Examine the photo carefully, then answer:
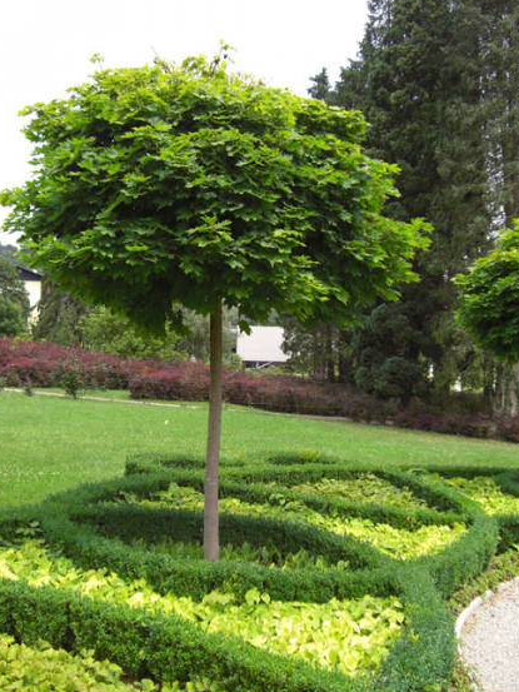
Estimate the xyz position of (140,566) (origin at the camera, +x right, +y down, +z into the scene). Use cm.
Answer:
(-76, 141, 369)

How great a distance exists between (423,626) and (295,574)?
2.75ft

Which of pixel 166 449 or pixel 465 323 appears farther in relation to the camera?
pixel 166 449

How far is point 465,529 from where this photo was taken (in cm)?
549

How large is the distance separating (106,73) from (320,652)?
12.5 feet

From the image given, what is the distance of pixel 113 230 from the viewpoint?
11.1 ft

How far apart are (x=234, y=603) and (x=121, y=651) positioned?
74 centimetres

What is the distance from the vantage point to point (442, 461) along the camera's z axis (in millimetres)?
11269

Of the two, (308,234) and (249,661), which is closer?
(249,661)

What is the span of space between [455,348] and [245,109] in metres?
15.2

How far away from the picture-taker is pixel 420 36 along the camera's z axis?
19493 millimetres

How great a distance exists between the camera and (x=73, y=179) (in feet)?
12.1

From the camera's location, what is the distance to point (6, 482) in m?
7.26

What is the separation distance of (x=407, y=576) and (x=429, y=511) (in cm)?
238

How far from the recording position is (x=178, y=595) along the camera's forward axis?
3.54 m

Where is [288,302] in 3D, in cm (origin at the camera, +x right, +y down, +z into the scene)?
(18, -27, 350)

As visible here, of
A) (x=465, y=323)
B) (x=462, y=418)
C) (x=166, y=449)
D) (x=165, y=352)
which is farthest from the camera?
(x=165, y=352)

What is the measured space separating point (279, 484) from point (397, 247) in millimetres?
4169

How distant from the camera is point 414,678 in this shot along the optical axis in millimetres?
2587

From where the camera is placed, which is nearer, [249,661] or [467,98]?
[249,661]

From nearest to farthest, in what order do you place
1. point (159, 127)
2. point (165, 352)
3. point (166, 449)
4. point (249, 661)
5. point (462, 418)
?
point (249, 661), point (159, 127), point (166, 449), point (462, 418), point (165, 352)

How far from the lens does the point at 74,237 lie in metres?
3.57

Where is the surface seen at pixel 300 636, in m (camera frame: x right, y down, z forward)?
(0.22, 1.53, 3.04)
